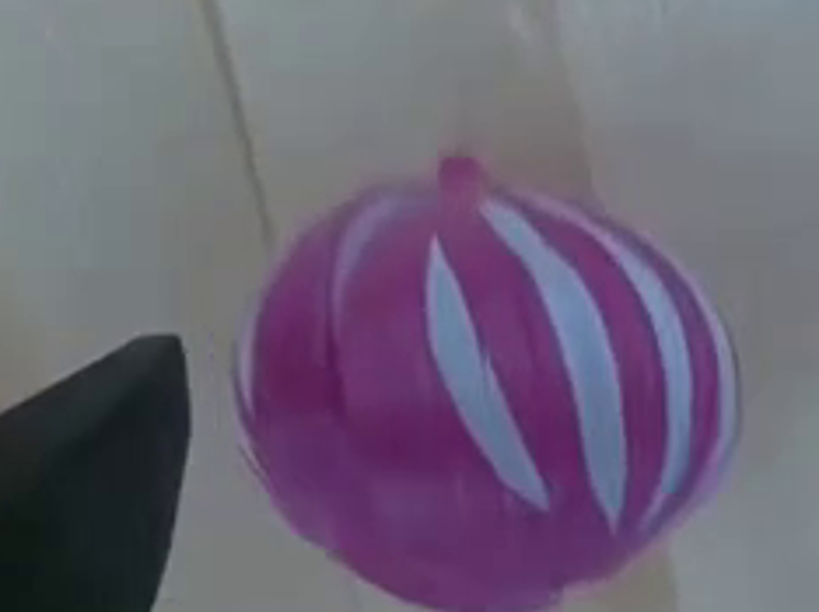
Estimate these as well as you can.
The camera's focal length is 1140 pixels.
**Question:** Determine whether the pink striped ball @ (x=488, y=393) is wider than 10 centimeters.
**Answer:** no

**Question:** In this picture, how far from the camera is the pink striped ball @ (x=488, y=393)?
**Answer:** Its depth is about 10.5 centimeters.

